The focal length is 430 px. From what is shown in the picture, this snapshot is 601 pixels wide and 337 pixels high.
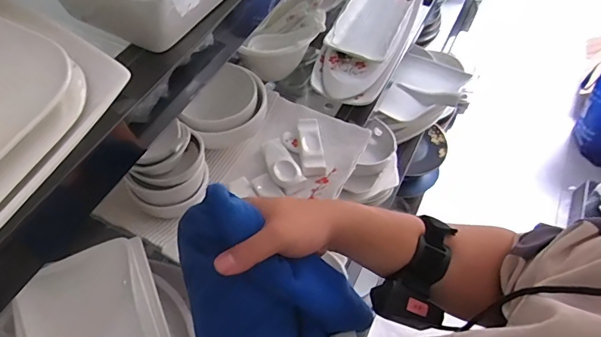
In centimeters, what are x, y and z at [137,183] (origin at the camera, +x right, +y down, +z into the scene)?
(-20.8, 2.0, 54.2)

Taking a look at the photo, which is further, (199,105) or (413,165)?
(413,165)

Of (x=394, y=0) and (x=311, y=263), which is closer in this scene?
(x=311, y=263)

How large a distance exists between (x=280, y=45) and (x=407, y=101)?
544mm

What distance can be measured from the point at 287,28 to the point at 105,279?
551 mm

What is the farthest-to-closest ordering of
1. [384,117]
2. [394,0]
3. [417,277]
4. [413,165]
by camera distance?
[413,165]
[384,117]
[394,0]
[417,277]

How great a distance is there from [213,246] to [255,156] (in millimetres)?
321

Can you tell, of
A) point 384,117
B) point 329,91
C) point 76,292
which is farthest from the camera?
point 384,117

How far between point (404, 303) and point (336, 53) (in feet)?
1.73

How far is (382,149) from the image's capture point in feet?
3.24

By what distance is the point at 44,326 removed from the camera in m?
0.47

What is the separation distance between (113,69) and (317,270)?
243mm

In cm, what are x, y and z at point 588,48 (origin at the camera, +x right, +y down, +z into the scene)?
(142.0, -59.2, 228.6)

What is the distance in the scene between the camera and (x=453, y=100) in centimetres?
109.2

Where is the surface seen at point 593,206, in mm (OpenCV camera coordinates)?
(1123, 149, 1763)

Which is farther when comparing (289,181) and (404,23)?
(404,23)

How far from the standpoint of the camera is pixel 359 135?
0.69m

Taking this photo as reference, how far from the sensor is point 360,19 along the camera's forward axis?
86.7cm

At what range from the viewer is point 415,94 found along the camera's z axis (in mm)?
1164

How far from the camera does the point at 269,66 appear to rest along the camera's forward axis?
0.76 m

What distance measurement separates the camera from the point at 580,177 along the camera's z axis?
2.01 metres

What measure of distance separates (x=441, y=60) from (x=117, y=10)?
107.9 cm

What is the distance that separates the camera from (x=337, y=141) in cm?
69.0
